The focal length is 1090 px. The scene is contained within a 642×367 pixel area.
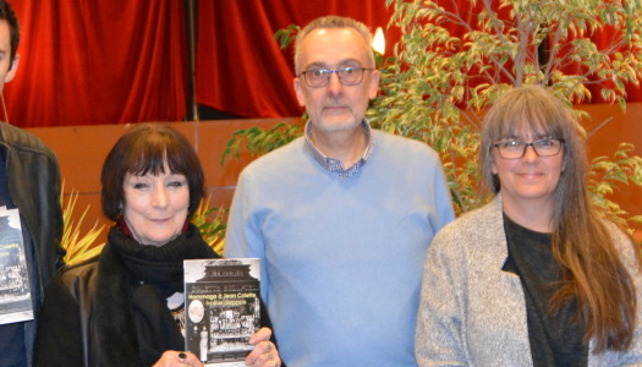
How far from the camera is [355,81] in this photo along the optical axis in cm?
272

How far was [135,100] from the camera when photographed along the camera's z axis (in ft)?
30.9

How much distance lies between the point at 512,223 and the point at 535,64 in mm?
1061

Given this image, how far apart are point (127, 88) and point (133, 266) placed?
7414 mm

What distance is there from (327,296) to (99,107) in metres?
7.15

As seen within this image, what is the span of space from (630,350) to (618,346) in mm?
46

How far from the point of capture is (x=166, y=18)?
9.44 m

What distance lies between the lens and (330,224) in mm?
2678

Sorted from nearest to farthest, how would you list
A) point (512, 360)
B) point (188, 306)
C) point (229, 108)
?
point (188, 306), point (512, 360), point (229, 108)

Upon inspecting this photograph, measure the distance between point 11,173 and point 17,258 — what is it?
0.30 m

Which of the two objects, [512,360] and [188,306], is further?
[512,360]

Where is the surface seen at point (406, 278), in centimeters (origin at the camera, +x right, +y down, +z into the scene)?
(21, 23, 267)

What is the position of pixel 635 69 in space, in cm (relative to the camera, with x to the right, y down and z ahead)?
(97, -35, 348)

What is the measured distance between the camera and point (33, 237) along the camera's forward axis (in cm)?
246

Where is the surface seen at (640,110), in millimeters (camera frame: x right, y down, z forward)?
(2841, -644, 9978)

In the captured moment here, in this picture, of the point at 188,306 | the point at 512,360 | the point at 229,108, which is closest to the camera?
the point at 188,306

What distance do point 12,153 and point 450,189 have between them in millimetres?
1554

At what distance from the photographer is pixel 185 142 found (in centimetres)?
229

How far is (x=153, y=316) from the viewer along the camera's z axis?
7.23ft

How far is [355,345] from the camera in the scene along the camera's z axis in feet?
8.55

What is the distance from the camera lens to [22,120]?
942cm

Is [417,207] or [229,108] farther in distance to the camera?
[229,108]
